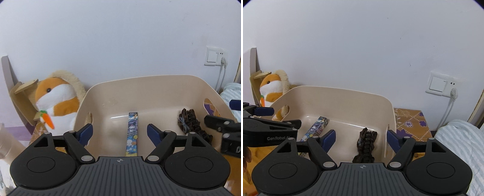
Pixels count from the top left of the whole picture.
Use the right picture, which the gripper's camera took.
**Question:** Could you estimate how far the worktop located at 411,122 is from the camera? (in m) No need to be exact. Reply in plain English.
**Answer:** It's 0.38 metres away.

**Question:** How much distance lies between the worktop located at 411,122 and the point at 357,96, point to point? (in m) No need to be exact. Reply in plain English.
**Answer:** Around 0.23 metres, point to point.

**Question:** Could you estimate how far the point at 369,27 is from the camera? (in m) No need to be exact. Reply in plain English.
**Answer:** That's 0.28 metres.

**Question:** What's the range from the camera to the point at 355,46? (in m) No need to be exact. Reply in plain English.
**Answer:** Looks like 0.33 metres.

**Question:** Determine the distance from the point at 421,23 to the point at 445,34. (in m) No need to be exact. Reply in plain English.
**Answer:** I'd say 0.10 metres.

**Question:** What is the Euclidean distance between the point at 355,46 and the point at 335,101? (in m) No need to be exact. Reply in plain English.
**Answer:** Around 0.19 metres.

